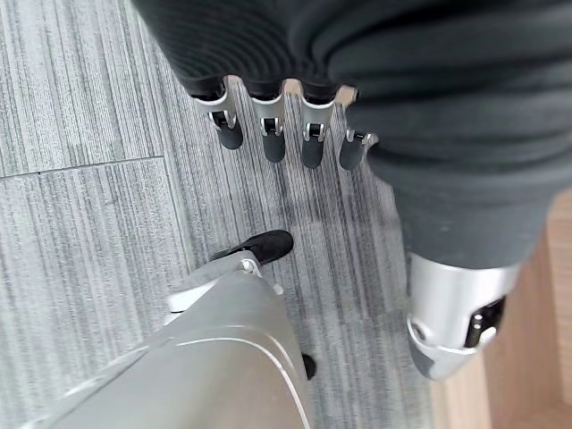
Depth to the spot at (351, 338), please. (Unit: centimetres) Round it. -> 65 cm
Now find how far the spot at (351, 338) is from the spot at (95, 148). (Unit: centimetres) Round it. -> 67 cm
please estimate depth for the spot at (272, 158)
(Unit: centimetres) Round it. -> 20 cm
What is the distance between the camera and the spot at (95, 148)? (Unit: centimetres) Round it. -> 54 cm
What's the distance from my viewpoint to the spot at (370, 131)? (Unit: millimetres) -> 63 mm
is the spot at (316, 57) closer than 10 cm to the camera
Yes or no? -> yes
